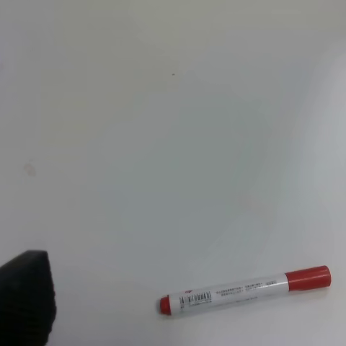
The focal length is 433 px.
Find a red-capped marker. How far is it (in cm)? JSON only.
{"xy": [243, 291], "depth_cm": 35.6}
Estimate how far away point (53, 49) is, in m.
0.544
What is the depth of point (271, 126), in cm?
47.8
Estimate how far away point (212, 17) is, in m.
0.592
